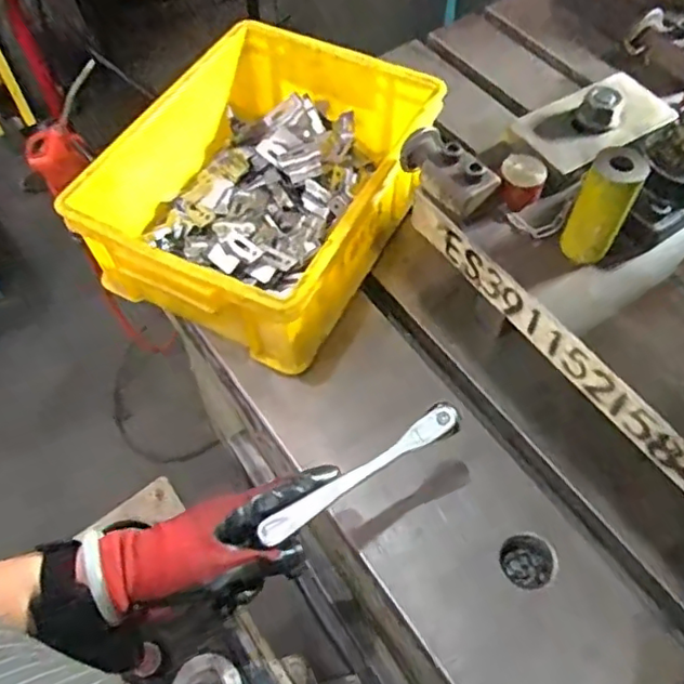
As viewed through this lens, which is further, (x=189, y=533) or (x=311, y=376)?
(x=311, y=376)

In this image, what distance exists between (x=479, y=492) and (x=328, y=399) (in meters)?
0.166

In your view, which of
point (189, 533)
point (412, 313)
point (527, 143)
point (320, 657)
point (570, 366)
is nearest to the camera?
point (189, 533)

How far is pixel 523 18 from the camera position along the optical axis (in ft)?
3.213

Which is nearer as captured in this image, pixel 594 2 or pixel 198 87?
pixel 198 87

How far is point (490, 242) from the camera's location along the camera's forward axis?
570mm

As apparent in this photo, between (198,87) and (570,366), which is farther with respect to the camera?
(198,87)

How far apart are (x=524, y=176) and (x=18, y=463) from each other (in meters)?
1.724

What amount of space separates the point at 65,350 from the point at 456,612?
1572 mm

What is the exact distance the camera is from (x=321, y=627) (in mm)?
1289

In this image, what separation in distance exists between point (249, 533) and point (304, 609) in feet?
3.135

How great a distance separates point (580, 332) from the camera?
523mm

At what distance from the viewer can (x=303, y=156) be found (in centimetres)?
73.9

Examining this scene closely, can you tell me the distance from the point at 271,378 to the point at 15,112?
462mm

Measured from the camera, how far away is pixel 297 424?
61.7cm

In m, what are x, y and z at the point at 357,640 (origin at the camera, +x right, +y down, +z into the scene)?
(0.019, 0.362, 0.789)

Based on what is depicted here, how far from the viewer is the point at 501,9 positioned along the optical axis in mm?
990

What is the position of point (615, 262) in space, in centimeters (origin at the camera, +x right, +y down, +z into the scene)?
(23.6, -6.9, 56.2)

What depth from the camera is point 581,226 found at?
526mm

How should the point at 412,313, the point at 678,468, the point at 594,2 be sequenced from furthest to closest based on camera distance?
the point at 594,2 > the point at 412,313 > the point at 678,468

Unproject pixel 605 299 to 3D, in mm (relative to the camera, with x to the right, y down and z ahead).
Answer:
(218, -35, 538)

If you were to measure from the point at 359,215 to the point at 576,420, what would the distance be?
0.280 metres

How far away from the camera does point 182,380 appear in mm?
1757
